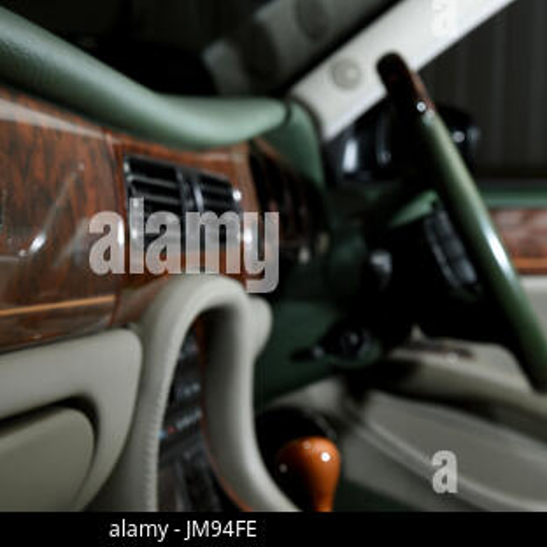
Quick check: how far is the gear lever seen at (312, 468) from the steering wheel seen at (472, 223) (centimeters)? Number only.

28.0

Width of the gear lever seen at (312, 468) please. Answer in centimeters. Number only.

4.7

